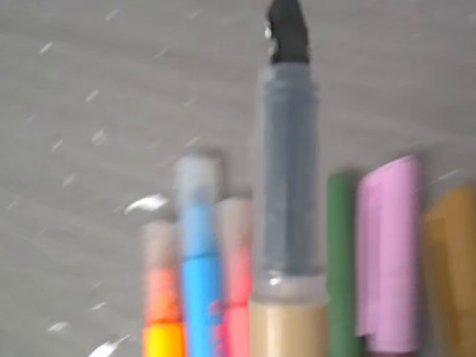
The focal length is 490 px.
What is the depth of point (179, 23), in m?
0.20
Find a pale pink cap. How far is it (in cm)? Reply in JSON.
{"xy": [387, 197], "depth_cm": 15.8}
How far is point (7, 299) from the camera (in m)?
0.22
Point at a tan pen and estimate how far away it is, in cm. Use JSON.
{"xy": [456, 234], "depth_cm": 15.2}
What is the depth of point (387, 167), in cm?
15.9
